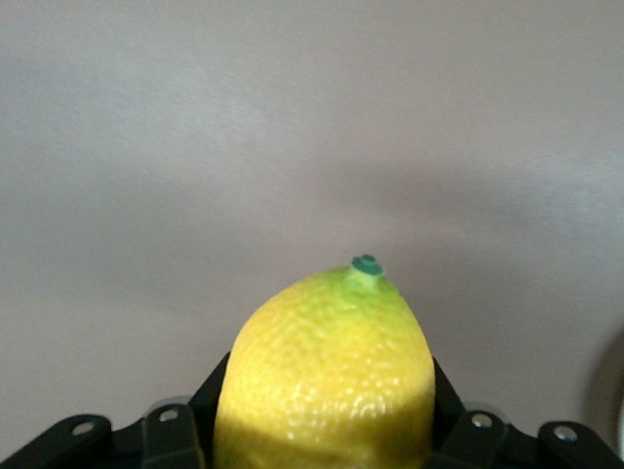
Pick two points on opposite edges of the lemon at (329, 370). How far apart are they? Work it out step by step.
Actual span ≈ 5.6 cm
Opposite edges: (227, 370), (433, 370)
Span in the image = 433 - 227 = 206 px
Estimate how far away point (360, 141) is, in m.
0.280
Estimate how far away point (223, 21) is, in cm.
26.5
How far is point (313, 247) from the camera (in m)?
0.289
